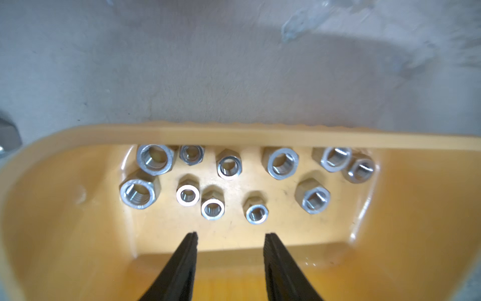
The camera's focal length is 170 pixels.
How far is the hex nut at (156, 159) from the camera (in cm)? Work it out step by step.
Real size ≈ 2.5 cm
Edge pixels: (136, 158), (174, 161)
Apparent size = √((174 - 136)² + (161 - 158)²) = 38 px
Depth = focal length · real size / apparent size = 170 · 2.5 / 38 = 11.2 cm
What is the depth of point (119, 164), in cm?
12.0
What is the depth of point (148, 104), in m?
0.110
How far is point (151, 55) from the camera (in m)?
0.102
